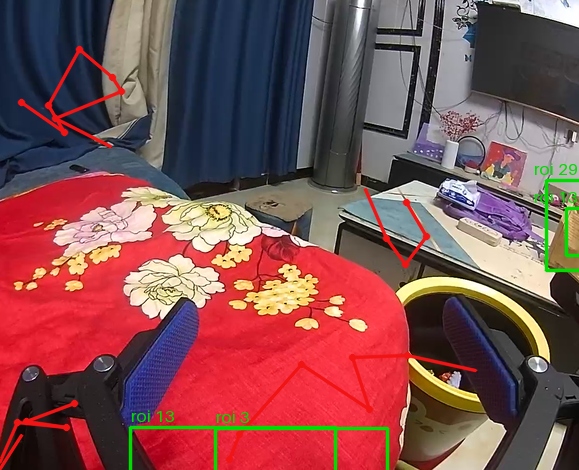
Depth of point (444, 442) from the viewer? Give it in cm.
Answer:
Roughly 32.4 cm.
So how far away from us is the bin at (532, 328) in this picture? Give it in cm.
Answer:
Roughly 34.2 cm.
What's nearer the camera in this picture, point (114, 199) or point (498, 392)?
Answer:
Point (498, 392).
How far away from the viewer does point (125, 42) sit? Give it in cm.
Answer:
Roughly 113.5 cm.
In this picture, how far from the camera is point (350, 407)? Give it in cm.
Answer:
Roughly 19.4 cm.
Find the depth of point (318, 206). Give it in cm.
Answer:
Roughly 212.0 cm.
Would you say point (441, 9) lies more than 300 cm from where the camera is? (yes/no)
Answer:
No.
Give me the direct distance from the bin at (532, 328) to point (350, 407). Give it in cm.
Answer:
Roughly 36.7 cm.
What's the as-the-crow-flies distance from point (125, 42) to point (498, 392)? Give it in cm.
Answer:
Roughly 174.3 cm.
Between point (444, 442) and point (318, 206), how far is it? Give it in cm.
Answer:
Roughly 186.9 cm.
